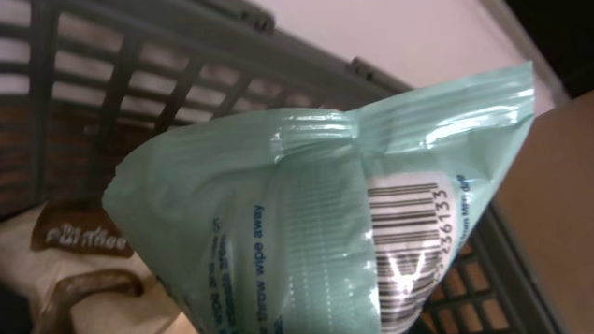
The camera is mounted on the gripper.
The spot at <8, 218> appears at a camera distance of 235 millimetres.
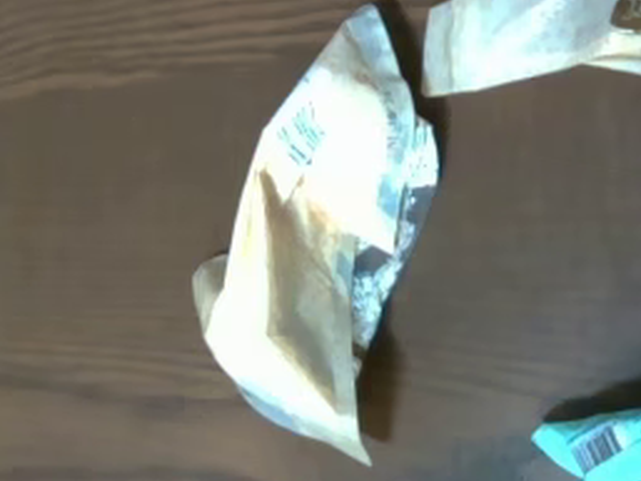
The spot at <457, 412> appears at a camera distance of 389 millimetres.
